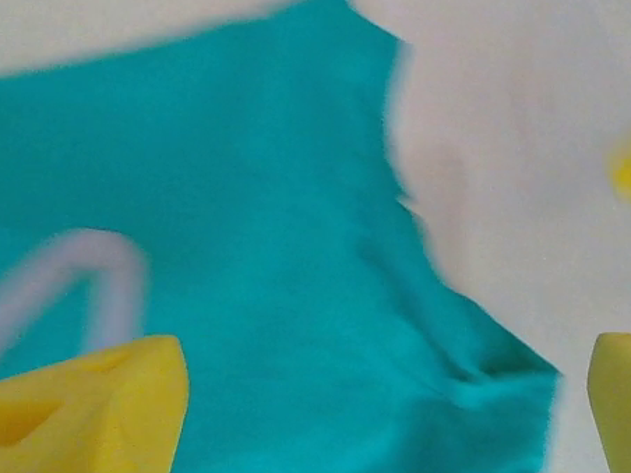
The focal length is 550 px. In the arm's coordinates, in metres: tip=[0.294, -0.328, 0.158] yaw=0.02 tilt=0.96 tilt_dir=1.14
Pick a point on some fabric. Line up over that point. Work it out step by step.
Fabric: at (225, 148)
Where the gripper would land: (206, 370)
Gap right in the picture ≈ 0.001 m
Gap up in the picture ≈ 0.086 m
Picture right, in the arm's axes = (cos(yaw), sin(yaw)) = (cos(0.02), sin(0.02)) = (1.000, 0.020)
Picture up, in the arm's axes = (-sin(yaw), cos(yaw)) = (-0.020, 1.000)
Move = gap right · picture right + gap up · picture up = 0.001 · (1.000, 0.020) + 0.086 · (-0.020, 1.000) = (-0.001, 0.086) m
Target = tip + move = (0.294, -0.328) + (-0.001, 0.086) = (0.293, -0.242) m
Distance to move = √((-0.001)² + 0.086²) = 0.086 m
Lined up before moving (within 0.02 m)? 0.086 ≥ 0.02, so no
